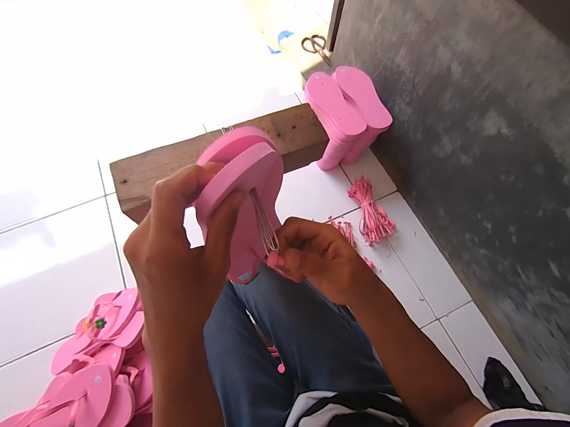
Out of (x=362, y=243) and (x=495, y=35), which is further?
(x=362, y=243)

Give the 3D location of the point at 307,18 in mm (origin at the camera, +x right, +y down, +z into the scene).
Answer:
(105, -928, 1194)

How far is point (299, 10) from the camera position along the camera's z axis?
48.05 inches

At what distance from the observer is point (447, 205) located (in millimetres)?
703

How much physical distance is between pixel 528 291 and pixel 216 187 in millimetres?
755

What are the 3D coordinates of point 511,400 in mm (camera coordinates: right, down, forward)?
(546, 450, 605)

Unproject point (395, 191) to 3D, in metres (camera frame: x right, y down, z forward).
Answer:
(0.377, -0.074, 0.854)

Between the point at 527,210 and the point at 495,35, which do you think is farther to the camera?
the point at 527,210

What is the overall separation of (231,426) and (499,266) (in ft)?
2.25

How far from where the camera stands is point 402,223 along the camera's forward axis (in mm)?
820

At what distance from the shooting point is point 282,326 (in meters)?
0.42

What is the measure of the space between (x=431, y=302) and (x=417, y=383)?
50.3 cm

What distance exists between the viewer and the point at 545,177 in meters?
0.47

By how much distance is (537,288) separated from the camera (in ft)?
1.82

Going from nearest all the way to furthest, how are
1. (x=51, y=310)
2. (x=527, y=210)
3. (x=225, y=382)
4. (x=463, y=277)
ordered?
(x=225, y=382)
(x=527, y=210)
(x=463, y=277)
(x=51, y=310)

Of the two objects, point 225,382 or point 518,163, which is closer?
point 225,382

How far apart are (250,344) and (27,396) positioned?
78.3 centimetres

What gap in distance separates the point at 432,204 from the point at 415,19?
1.573 feet

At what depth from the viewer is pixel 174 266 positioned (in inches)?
6.30

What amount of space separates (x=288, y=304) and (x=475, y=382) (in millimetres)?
615

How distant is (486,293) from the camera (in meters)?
0.69

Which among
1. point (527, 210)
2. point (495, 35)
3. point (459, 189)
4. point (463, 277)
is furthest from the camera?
point (463, 277)

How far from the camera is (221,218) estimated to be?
18.3 cm
